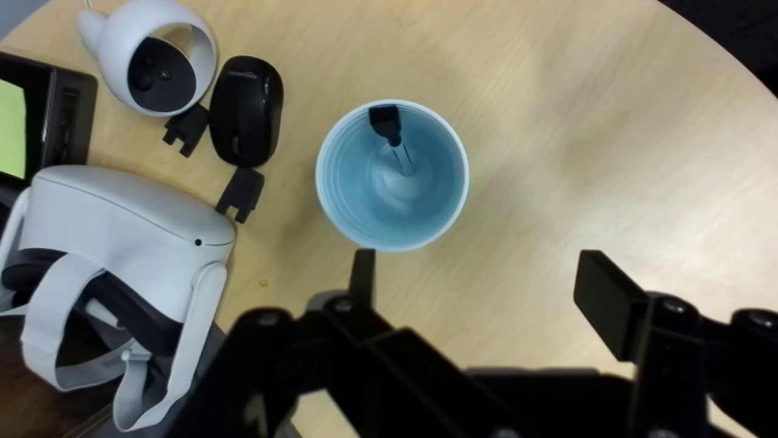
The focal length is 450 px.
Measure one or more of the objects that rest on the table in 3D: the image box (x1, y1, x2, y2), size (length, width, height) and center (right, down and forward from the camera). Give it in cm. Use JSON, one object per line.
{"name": "black computer mouse", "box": [209, 56, 284, 167], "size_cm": [9.1, 5.9, 3.3], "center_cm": [-12.4, -9.3, 39.5]}

